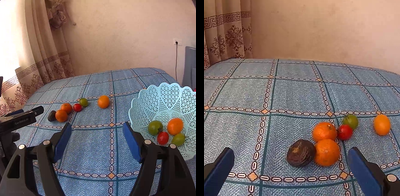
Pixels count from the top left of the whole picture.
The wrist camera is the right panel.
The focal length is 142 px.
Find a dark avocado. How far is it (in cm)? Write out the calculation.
Location: (301, 153)
Edge pixels: (288, 163), (313, 144)
Apparent size = √((313 − 288)² + (163 − 144)²) = 31 px
True size ≈ 4.2 cm
Depth = focal length × true size ÷ apparent size = 142 × 4.2 ÷ 31 = 19.2 cm
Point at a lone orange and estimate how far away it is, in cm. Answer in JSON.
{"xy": [381, 125], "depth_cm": 22.3}
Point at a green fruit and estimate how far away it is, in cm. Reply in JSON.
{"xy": [350, 121], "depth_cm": 23.2}
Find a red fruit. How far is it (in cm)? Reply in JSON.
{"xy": [344, 132], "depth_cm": 21.8}
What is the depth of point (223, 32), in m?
0.529
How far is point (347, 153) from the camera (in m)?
0.209
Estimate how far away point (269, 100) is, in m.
0.288
